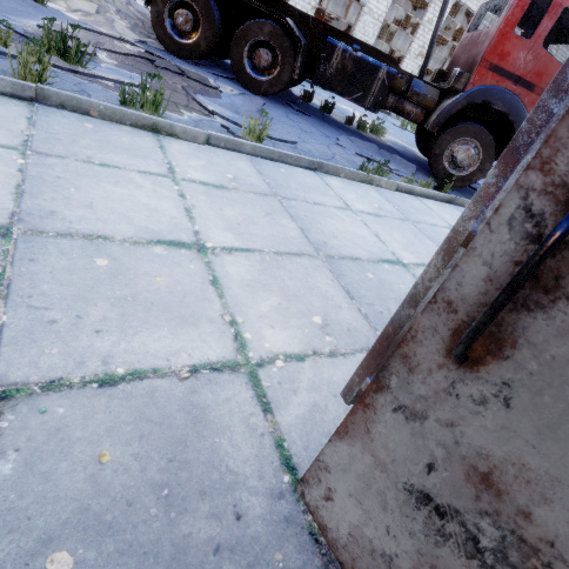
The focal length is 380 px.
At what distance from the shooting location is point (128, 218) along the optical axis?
255 centimetres

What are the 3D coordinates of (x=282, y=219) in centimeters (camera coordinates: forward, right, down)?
(340, 0, -60)

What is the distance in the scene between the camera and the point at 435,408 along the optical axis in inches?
36.4

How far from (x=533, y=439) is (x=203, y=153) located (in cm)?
387

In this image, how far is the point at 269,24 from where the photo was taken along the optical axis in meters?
6.66

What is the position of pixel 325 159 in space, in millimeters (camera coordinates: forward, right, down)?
(5621, 633, -1919)

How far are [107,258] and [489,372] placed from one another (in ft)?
6.59

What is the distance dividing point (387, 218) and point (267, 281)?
2.55m

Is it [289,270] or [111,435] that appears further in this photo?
[289,270]

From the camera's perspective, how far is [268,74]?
7.25 m

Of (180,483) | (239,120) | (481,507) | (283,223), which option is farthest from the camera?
(239,120)

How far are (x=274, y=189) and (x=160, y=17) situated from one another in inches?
216

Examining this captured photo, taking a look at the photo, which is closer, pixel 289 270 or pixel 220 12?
pixel 289 270

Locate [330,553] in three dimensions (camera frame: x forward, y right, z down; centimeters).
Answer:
(138, 17, 95)

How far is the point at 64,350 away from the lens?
165 centimetres

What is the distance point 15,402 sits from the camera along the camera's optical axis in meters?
1.43

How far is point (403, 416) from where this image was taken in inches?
39.5

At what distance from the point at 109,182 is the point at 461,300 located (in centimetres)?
270

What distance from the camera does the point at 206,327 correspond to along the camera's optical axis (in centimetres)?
203

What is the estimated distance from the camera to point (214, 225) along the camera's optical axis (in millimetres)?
2882

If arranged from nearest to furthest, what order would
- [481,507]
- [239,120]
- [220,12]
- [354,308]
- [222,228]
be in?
1. [481,507]
2. [354,308]
3. [222,228]
4. [239,120]
5. [220,12]

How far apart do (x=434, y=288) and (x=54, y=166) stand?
2654mm

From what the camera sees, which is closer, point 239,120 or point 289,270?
point 289,270
